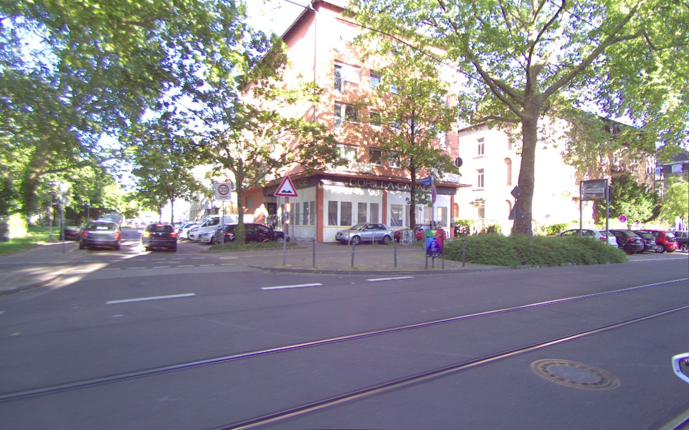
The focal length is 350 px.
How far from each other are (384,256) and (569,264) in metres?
6.90

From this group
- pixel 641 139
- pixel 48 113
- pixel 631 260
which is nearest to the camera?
pixel 631 260

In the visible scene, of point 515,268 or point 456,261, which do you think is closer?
point 515,268

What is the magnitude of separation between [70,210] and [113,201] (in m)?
8.54

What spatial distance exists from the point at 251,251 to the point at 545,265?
1236 centimetres

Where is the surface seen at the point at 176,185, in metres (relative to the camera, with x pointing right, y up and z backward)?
(-19.57, 3.51, -40.42)

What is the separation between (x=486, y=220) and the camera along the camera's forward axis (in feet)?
122

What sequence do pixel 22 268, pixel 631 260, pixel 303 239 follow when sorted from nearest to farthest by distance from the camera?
pixel 22 268, pixel 631 260, pixel 303 239

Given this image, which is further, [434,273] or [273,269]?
[273,269]

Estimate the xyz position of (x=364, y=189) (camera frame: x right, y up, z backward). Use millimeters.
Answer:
(1304, 2038, -26331)

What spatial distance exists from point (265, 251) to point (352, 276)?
796 cm

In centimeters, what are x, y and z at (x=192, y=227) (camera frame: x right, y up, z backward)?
(-1131, -69, -2581)

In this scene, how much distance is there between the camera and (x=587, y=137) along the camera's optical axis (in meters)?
20.7

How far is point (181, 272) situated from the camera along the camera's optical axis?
1052 cm

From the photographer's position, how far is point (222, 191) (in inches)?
709

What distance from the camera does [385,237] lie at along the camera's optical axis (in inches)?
954

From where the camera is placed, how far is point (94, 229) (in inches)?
684

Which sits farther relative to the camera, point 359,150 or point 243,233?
point 359,150

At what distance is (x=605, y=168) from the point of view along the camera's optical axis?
1762 inches

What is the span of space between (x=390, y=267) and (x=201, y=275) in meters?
5.59

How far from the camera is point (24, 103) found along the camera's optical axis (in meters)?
16.6

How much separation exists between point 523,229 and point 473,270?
6.77 metres

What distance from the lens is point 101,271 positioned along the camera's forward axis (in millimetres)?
10047
